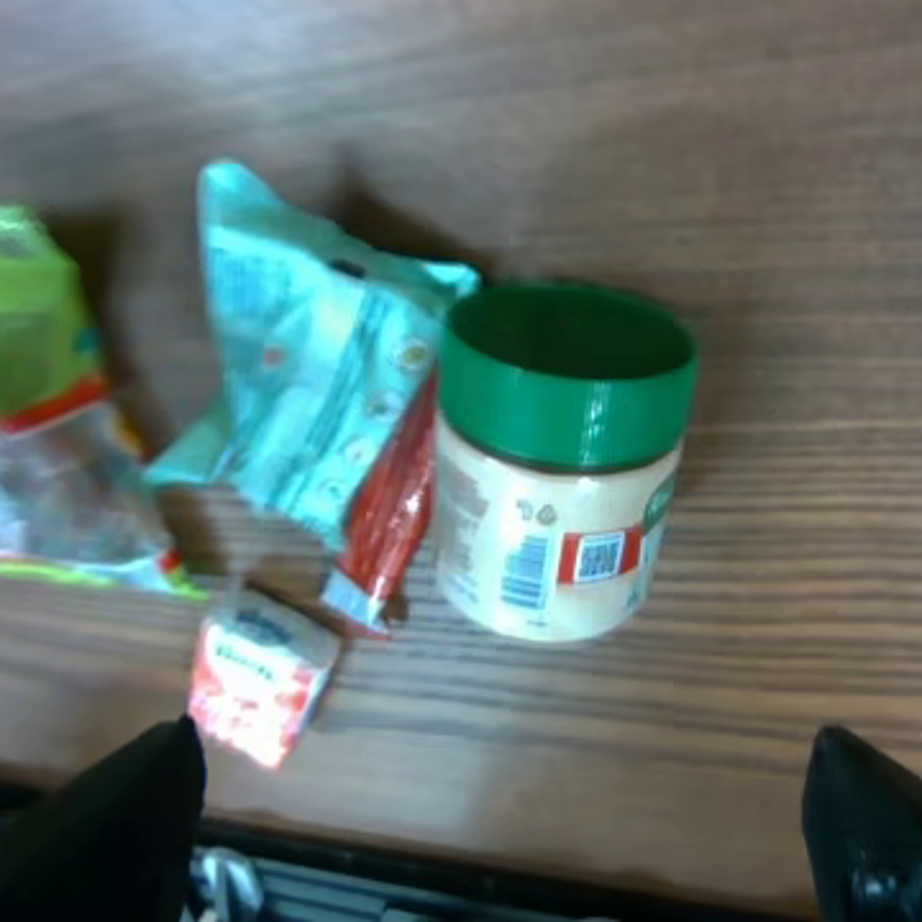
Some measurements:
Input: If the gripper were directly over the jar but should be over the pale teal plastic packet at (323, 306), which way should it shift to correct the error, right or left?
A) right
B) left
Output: B
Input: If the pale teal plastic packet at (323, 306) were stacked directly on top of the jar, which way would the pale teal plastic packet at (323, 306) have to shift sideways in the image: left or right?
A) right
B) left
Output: A
